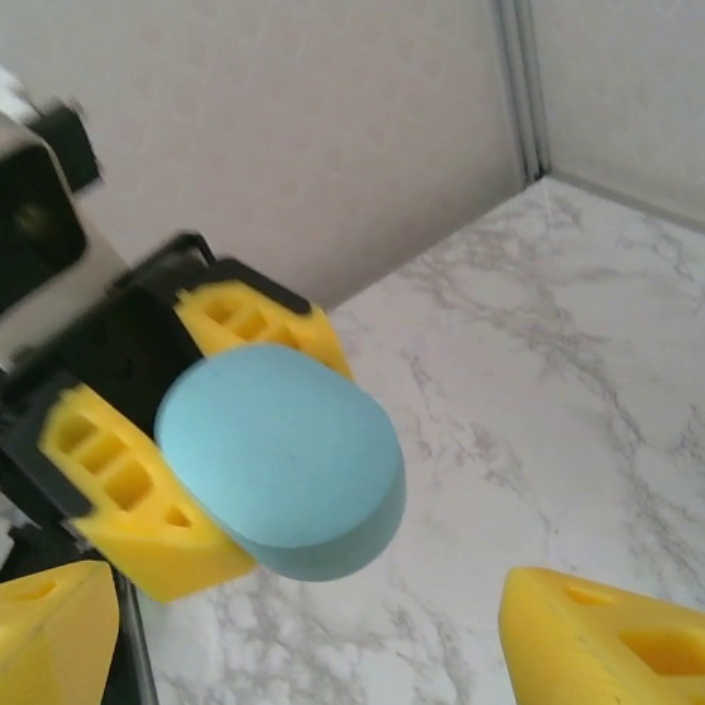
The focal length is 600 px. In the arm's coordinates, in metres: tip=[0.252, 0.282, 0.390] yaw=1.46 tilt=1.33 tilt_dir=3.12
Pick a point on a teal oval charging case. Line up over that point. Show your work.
Teal oval charging case: pixel (280, 447)
Spot straight below the gripper: below the picture
Error right in the picture: about -0.006 m
Error up in the picture: about 0.032 m
Picture right, in the arm's axes = (cos(yaw), sin(yaw)) = (cos(1.46), sin(1.46)) = (0.111, 0.994)
Picture up, in the arm's axes = (-sin(yaw), cos(yaw)) = (-0.994, 0.111)
Move = error right * picture right + error up * picture up = -0.006 * (0.111, 0.994) + 0.032 * (-0.994, 0.111) = (-0.032, -0.002) m
Target = tip + move = (0.252, 0.282) + (-0.032, -0.002) = (0.220, 0.280) m
Length of the move = sqrt((-0.032)^2 + (-0.002)^2) = 0.032 m
Lined up before moving (within 0.02 m)? 0.032 >= 0.02, so no
